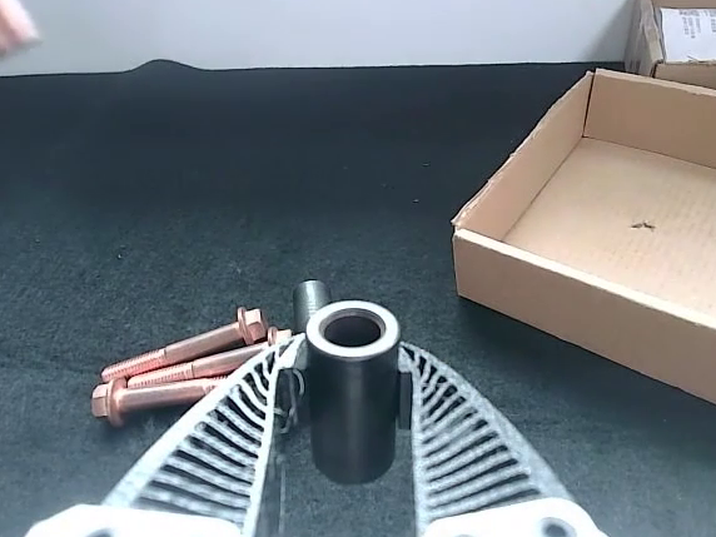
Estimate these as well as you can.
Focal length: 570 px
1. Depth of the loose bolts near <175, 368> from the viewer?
Around 10.1 in.
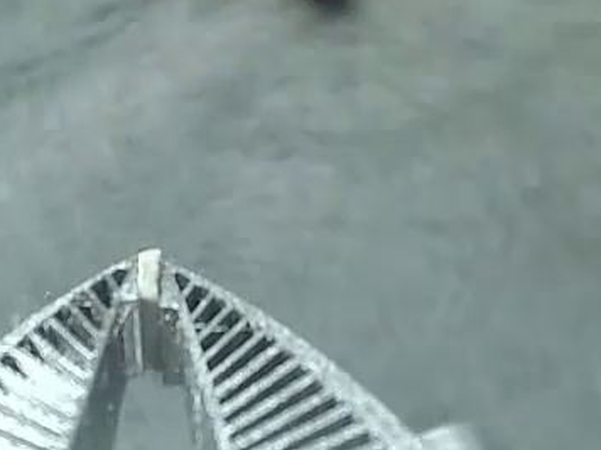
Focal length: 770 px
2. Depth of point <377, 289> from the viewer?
Around 6.0 in.
